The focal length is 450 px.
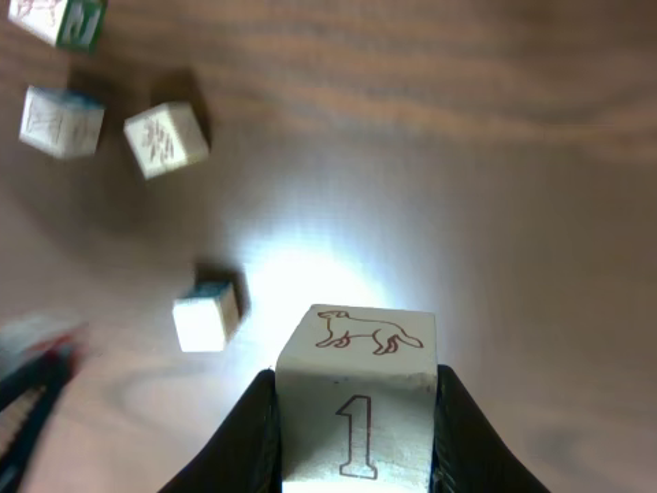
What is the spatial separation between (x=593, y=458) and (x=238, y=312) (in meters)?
0.27

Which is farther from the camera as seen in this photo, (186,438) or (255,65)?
(186,438)

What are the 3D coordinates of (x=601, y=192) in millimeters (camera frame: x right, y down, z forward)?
(155, -31, 243)

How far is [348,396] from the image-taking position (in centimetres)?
8.2

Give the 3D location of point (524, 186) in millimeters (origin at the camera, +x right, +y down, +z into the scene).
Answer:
(113, -34, 250)

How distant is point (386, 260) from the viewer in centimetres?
28.1

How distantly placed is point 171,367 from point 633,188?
331 millimetres

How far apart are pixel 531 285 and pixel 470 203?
0.212ft

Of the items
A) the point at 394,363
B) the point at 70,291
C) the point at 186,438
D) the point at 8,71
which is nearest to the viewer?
the point at 394,363

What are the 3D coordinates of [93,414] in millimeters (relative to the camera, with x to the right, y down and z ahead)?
(-193, 139, 373)

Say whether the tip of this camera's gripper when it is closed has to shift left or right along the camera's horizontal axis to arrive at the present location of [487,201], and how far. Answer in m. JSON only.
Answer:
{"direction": "right", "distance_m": 0.090}

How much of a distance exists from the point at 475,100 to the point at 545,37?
0.150 ft

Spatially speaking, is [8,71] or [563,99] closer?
[563,99]

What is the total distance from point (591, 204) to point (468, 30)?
119mm

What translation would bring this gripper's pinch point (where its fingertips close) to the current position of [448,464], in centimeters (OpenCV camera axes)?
(1.7, 0.4, -1.8)

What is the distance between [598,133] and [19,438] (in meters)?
0.33

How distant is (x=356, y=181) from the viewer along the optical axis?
0.882ft

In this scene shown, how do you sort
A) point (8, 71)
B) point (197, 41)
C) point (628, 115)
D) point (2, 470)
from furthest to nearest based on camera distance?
1. point (8, 71)
2. point (197, 41)
3. point (628, 115)
4. point (2, 470)

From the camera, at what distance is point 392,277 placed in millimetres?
284

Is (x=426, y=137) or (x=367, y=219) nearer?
(x=426, y=137)

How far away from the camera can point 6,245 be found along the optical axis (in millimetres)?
336

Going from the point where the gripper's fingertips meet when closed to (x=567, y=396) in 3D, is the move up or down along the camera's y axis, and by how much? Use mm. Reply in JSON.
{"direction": "down", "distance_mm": 65}

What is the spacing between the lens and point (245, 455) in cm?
6.8

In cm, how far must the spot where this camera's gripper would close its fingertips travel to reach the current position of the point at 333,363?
1.8

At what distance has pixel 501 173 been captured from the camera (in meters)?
0.25

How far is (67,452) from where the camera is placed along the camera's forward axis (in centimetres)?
39.5

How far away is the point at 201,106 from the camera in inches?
10.77
